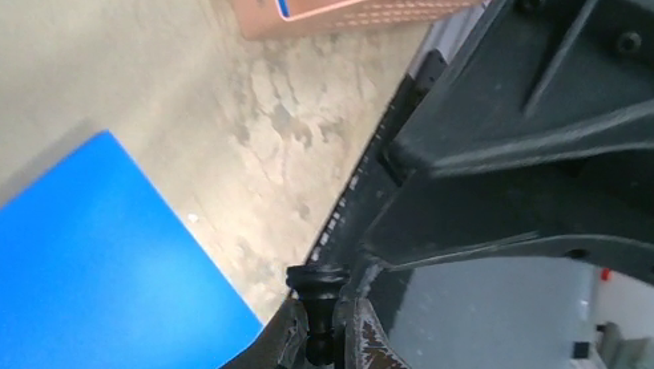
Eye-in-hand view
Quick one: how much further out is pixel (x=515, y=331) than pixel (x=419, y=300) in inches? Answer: 5.8 inches.
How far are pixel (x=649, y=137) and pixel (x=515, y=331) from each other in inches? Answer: 23.6 inches.
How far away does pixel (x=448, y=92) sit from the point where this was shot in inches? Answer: 5.7 inches.
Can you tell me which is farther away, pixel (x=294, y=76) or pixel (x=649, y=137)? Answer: Pixel (x=294, y=76).
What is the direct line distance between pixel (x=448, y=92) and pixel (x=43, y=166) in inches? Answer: 9.9 inches.
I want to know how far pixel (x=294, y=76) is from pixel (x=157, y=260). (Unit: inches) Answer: 8.5 inches.
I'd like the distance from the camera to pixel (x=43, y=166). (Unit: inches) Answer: 12.5 inches.
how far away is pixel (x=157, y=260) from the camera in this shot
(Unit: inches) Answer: 13.2 inches.
